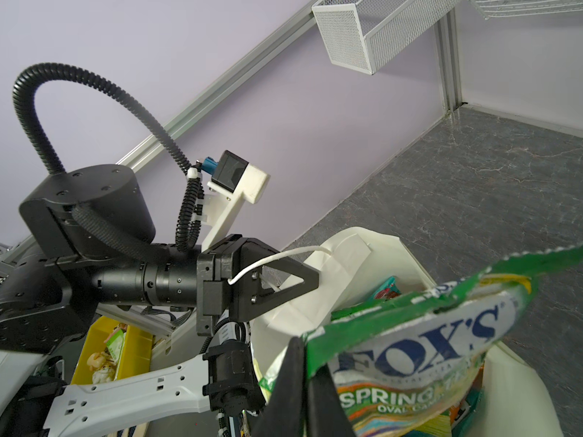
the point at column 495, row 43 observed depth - 48.9 centimetres.
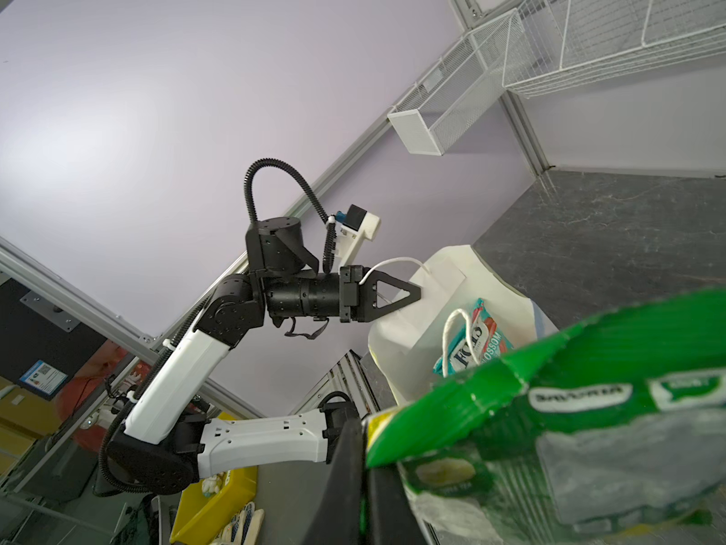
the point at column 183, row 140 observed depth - 61.4 centimetres.
